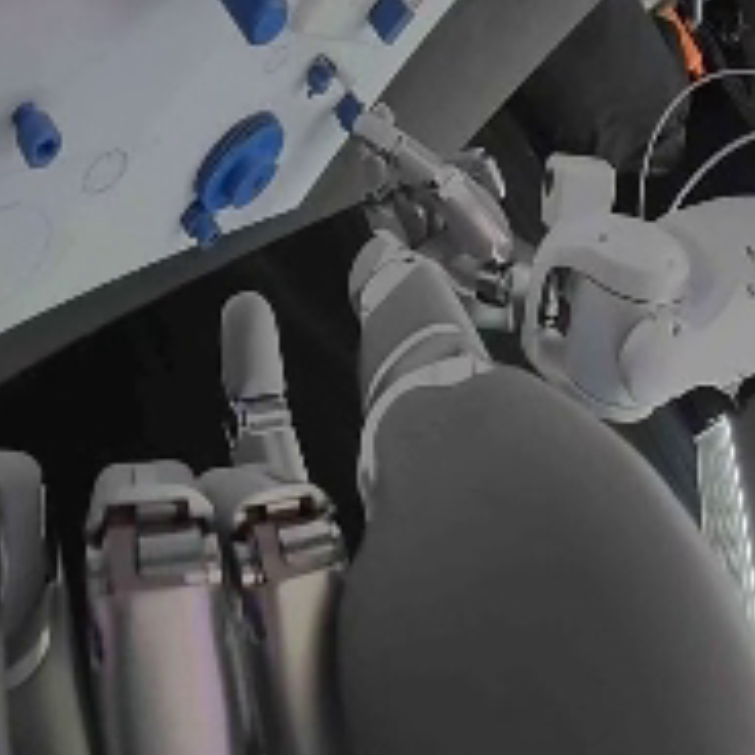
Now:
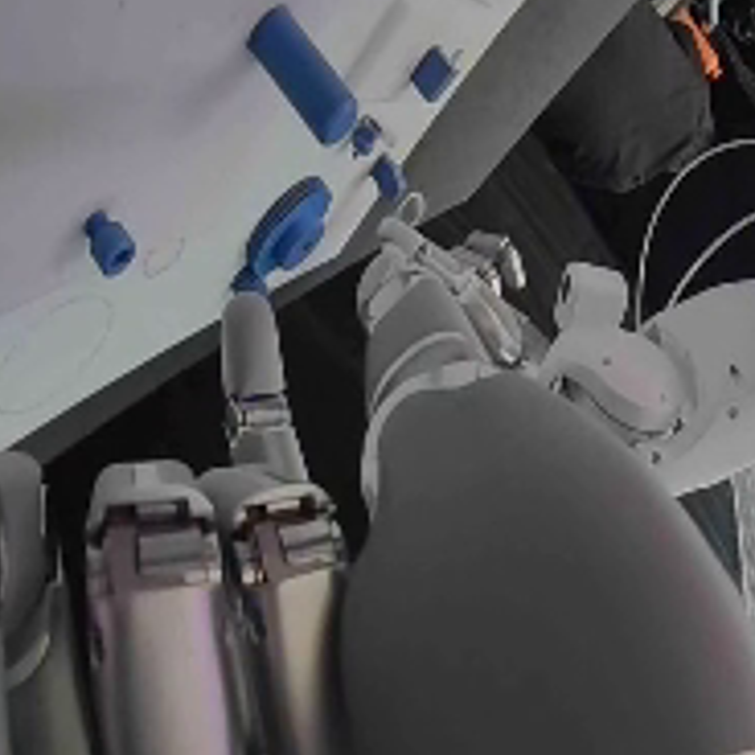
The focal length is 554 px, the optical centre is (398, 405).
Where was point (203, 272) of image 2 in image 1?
[148, 199]
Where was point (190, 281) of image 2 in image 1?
[135, 206]
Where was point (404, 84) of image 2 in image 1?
[361, 22]
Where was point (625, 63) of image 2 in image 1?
[606, 54]
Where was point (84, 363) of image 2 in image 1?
[23, 280]
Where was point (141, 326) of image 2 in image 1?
[84, 248]
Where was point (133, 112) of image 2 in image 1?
[64, 2]
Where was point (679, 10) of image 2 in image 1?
[663, 6]
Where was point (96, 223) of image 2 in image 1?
[24, 112]
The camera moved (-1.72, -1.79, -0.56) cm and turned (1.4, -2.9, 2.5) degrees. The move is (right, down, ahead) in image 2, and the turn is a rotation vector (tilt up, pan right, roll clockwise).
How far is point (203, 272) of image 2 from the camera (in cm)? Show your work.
Same point in image 1: (148, 199)
Lens distortion: too large to triangulate
Depth by eye: about 27.7 cm
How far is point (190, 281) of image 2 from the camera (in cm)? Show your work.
Same point in image 1: (135, 206)
Lens distortion: too large to triangulate
Depth by eye: about 27.4 cm
